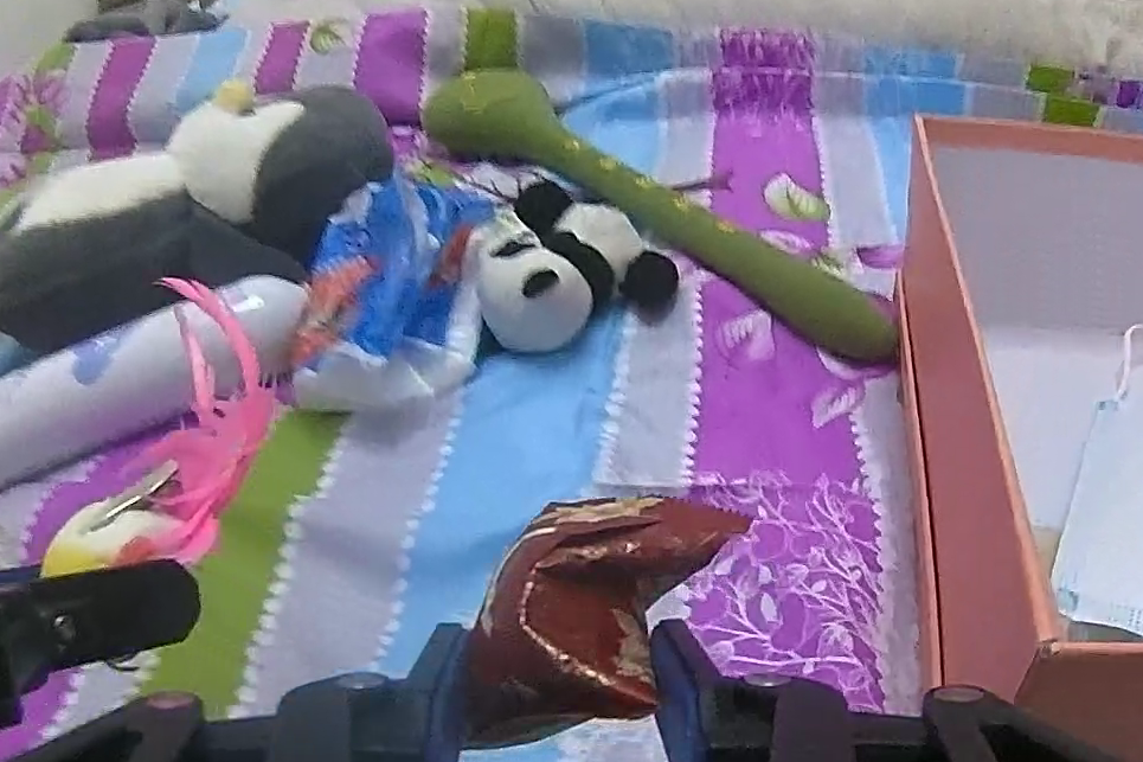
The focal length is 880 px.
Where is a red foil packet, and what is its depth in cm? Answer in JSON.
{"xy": [556, 644], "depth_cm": 13.7}
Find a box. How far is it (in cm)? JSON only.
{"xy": [1057, 275], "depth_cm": 40.4}
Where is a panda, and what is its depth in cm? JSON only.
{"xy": [550, 258], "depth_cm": 43.2}
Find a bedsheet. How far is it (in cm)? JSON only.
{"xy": [365, 531], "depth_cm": 37.5}
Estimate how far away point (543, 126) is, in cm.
61.6
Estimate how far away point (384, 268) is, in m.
0.448
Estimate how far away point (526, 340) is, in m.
0.446
